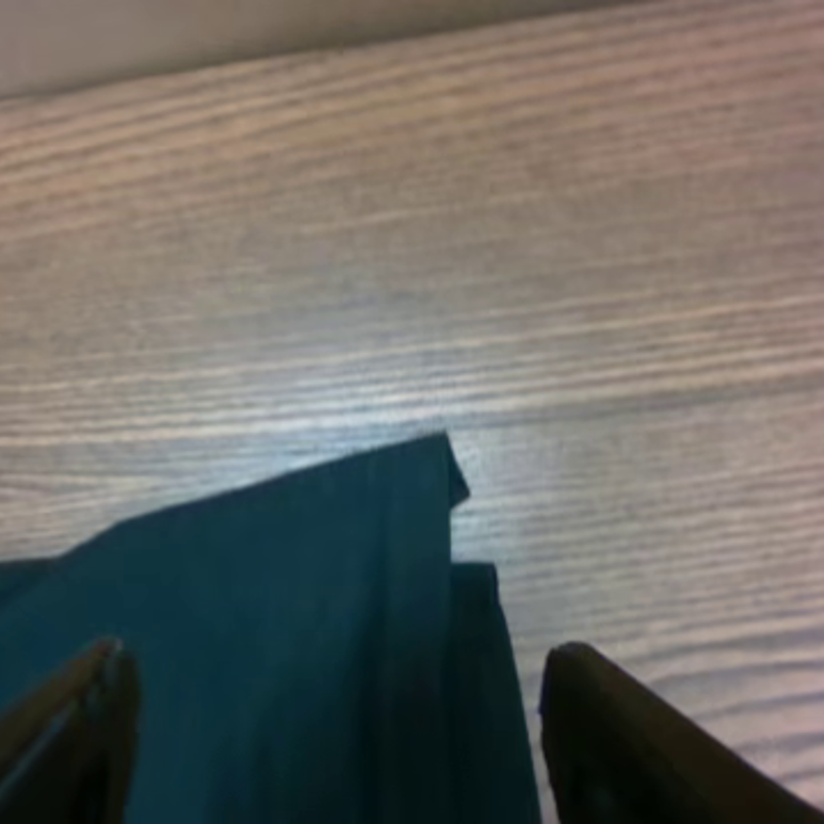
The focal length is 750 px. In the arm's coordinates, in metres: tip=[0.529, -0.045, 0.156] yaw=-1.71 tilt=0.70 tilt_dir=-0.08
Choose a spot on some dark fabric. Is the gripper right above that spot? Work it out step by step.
Dark fabric: at (330, 712)
Spot straight below the gripper: (361, 640)
Error right in the image ~ -0.010 m
Error up in the image ~ -0.024 m
Image right, in the arm's axes = (cos(yaw), sin(yaw)) = (cos(-1.71), sin(-1.71)) = (-0.139, -0.990)
Image up, in the arm's axes = (-sin(yaw), cos(yaw)) = (0.990, -0.139)
Move = error right * image right + error up * image up = -0.010 * (-0.139, -0.990) + (-0.024) * (0.990, -0.139) = (-0.022, 0.013) m
Target = tip + move = (0.529, -0.045) + (-0.022, 0.013) = (0.507, -0.032) m
Distance to move = sqrt((-0.022)**2 + 0.013**2) = 0.026 m
Lined up (within 0.02 m)? 0.026 >= 0.02, so no
